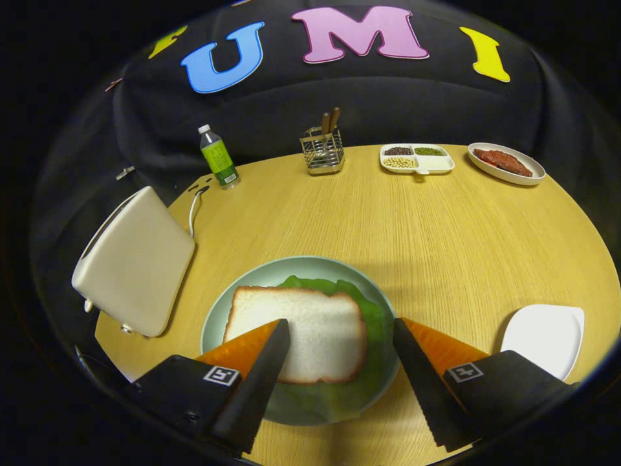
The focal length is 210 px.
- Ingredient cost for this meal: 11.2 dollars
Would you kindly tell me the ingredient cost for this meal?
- 11.2 dollars
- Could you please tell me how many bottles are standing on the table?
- One bottle.
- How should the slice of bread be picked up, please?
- Please grip it gently by its opposite edges so that the soft bread isn't squashed or torn.
- how far is the round yellow wooden table at pixel <441, 245> from point <518, 221> in real life
- 154 millimetres.
- Distance of point <319, 255> from the lens?
- 278 millimetres.
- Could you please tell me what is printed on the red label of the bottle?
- The bottle's label is green, not red.
